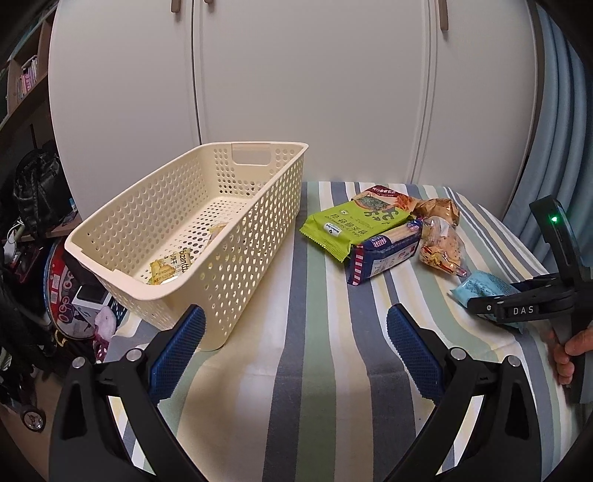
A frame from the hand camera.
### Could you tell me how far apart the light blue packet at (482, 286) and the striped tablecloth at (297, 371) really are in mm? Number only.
228

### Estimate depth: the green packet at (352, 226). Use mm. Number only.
274

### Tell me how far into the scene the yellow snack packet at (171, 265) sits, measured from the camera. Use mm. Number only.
212

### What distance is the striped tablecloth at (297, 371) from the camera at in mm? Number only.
143

